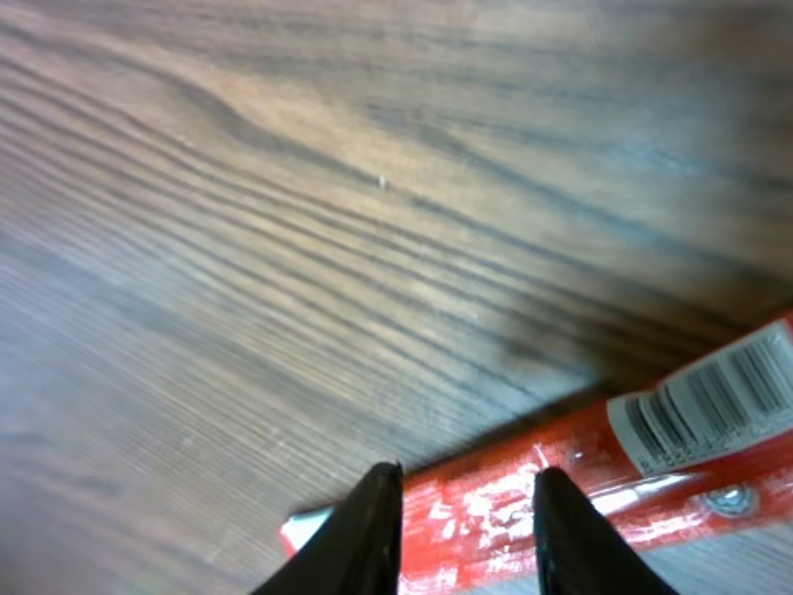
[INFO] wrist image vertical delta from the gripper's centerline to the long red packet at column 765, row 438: Up 1.0 cm.
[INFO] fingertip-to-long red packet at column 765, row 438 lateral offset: Right 5.1 cm.
